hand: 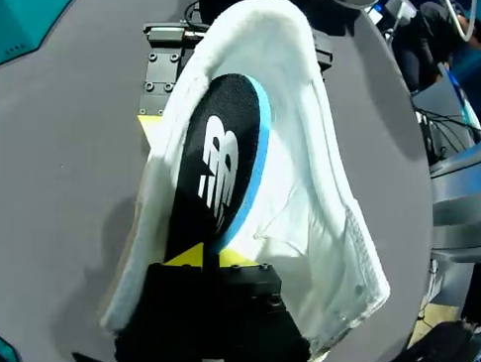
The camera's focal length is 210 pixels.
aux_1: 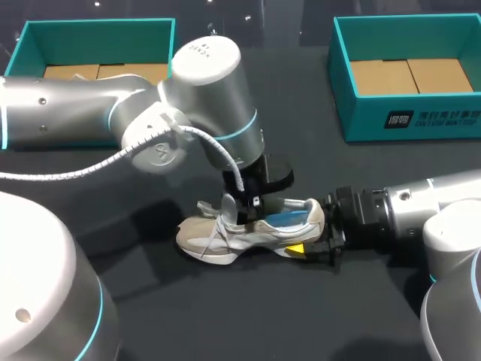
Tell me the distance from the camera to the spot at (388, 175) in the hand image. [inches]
8.4 inches

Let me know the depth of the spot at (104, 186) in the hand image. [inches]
5.7 inches

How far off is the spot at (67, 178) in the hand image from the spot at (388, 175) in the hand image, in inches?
13.5 inches

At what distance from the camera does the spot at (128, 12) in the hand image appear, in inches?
6.8 inches

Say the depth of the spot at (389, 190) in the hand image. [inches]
8.3 inches

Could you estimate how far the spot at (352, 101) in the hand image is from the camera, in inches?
8.6 inches

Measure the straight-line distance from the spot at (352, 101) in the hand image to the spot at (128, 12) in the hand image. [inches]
12.1 inches

